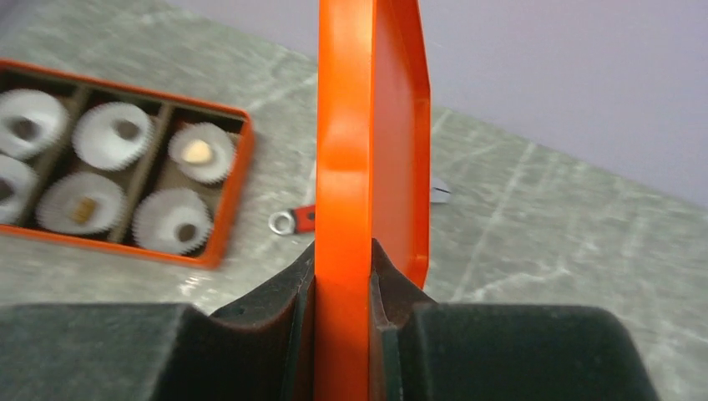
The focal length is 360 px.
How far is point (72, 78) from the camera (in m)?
0.446
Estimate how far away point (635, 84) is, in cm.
44.4
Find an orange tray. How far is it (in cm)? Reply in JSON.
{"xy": [173, 110], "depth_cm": 46.2}
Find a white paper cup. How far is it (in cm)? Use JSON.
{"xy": [32, 112], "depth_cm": 45.0}
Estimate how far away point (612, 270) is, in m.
0.541
